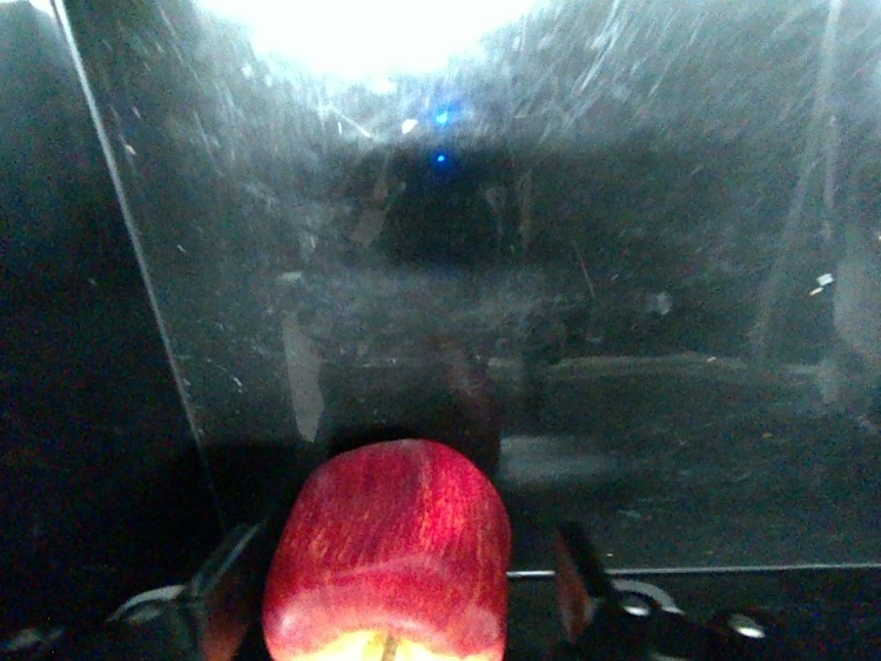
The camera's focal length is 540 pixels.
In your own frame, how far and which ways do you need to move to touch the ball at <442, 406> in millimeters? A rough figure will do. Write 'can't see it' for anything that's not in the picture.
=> can't see it
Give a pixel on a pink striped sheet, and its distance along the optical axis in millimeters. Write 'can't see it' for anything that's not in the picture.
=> can't see it
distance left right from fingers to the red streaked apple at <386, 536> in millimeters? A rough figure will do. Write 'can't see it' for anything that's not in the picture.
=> 3 mm left
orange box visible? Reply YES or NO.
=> NO
